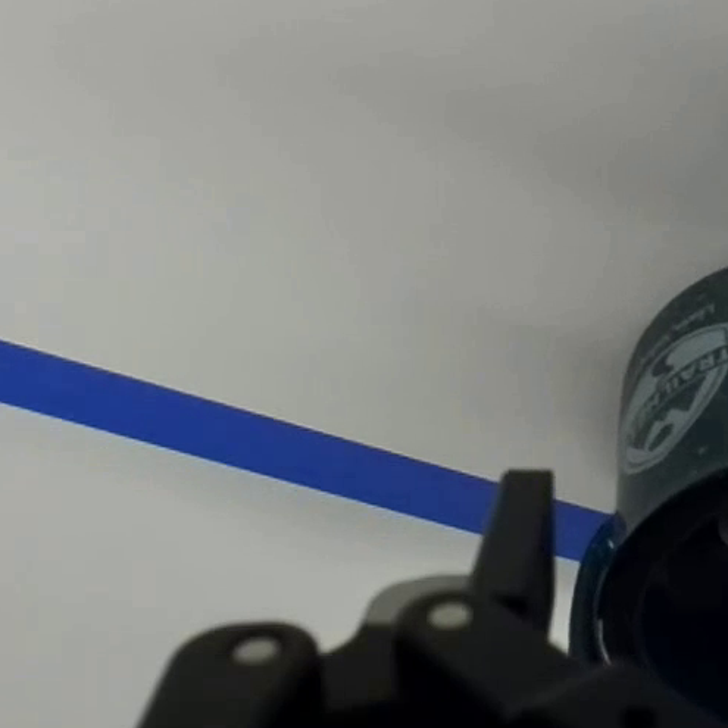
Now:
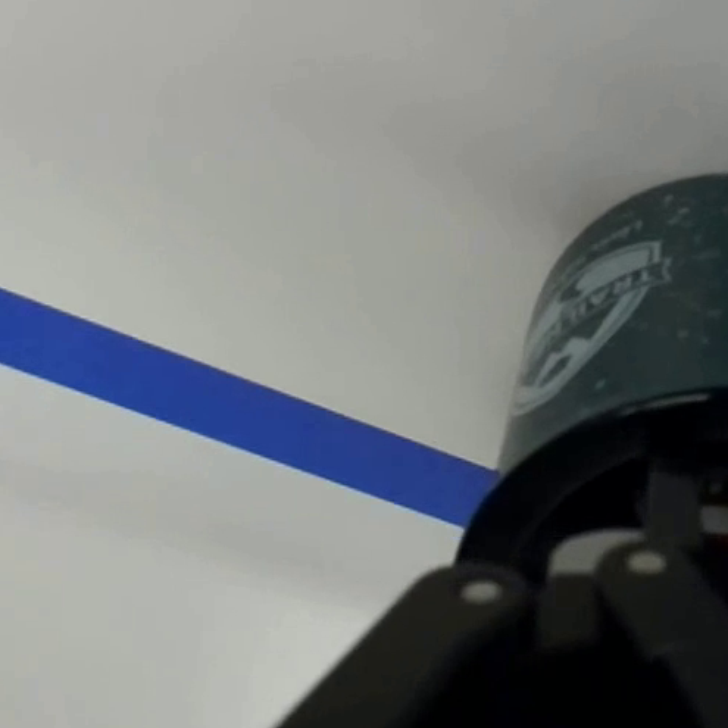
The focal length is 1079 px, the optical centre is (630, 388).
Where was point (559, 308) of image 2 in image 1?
[654, 381]
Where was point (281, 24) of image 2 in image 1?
[405, 163]
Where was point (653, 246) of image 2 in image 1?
[727, 327]
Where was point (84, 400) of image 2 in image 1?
[244, 473]
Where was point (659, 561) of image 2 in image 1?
on the gripper
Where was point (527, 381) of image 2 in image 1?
[636, 444]
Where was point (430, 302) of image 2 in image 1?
[533, 372]
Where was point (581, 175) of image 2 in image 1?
[656, 262]
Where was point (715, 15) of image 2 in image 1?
out of view
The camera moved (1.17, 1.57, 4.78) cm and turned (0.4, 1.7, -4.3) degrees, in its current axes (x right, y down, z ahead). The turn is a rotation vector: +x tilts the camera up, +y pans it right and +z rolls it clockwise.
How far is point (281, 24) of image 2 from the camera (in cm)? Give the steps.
Match in image 1: (405, 163)
Lens distortion: small
With the camera's turn undone = (405, 163) rotated by (-0.4, -1.7, 4.3) degrees = (389, 152)
Shift in y = 152 - 24 = 128 px
Pixels from centre = 152 - 388 = -236 px
Depth = (focal length × move down - pixels from centre × move ahead) / shift = (1079 × 1.57 - (-236) × 4.78) / 128 = (1694.03 - (-1128.08)) / 128 = 2822.11 / 128 = 22.0 cm
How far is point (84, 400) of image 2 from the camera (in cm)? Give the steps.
Match in image 1: (244, 473)
Lens distortion: small
With the camera's turn undone = (244, 473) rotated by (-0.4, -1.7, 4.3) degrees = (202, 451)
Shift in x = 202 - 84 = 118 px
Pixels from centre = 202 - 630 = -428 px
Depth = (focal length × move right - pixels from centre × move ahead) / shift = (1079 × 1.17 - (-428) × 4.78) / 118 = (1262.43 - (-2045.84)) / 118 = 3308.27 / 118 = 28.0 cm
